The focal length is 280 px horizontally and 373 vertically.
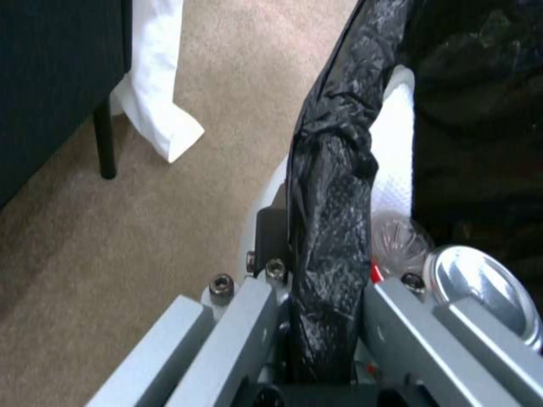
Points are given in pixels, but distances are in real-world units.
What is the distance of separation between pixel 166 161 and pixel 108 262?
7.01 inches

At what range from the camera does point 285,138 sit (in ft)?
2.307

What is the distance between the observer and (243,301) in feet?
0.259

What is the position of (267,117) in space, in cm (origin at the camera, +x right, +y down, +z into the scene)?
(-1.0, -16.1, 70.1)

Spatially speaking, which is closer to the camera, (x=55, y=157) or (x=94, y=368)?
(x=94, y=368)

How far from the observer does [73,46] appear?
26.2 centimetres

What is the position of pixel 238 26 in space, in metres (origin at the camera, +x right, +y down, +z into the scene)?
(-0.091, -0.371, 0.777)

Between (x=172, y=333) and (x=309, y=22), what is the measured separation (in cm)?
100.3

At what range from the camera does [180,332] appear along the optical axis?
72mm

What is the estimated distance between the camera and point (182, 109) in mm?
607

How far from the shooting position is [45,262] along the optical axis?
41.7 cm

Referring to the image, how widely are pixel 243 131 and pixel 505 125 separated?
20.93 inches

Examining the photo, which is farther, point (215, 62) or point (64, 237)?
point (215, 62)

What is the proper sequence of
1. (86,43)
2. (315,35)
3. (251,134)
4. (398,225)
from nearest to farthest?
1. (398,225)
2. (86,43)
3. (251,134)
4. (315,35)

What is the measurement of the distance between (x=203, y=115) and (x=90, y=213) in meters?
0.274

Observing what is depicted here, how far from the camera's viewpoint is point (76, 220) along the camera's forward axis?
1.483 ft

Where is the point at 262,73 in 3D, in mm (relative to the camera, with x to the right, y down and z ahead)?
(-25, -262, 749)

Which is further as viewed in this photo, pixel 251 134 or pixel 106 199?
pixel 251 134

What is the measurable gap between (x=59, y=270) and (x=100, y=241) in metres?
0.064

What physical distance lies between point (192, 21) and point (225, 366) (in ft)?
2.548

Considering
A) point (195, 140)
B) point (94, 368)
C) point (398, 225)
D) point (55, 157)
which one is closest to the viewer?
point (398, 225)

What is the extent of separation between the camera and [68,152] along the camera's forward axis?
482 mm

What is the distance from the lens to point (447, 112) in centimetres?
18.8
